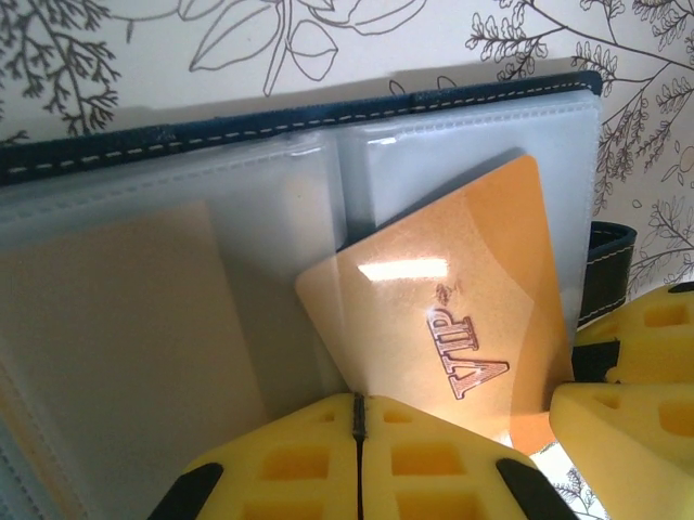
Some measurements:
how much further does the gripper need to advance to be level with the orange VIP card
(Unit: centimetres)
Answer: around 0.7 cm
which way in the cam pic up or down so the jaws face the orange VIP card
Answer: up
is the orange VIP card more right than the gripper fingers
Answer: yes
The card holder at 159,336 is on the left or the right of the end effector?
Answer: left
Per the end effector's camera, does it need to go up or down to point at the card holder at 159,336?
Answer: up
